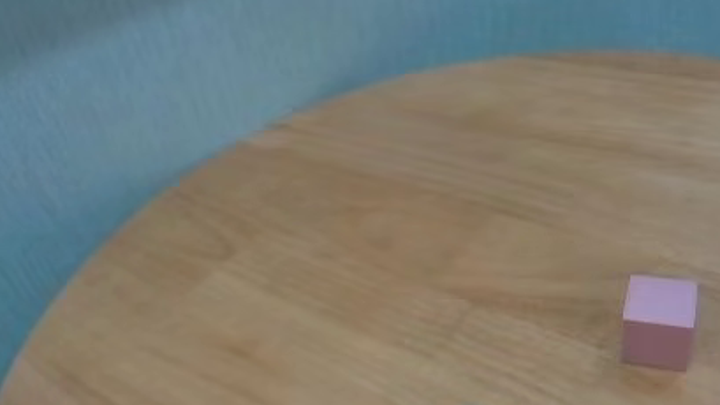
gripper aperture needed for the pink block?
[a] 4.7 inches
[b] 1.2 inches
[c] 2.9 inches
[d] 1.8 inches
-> b
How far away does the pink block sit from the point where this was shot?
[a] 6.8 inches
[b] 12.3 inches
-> b
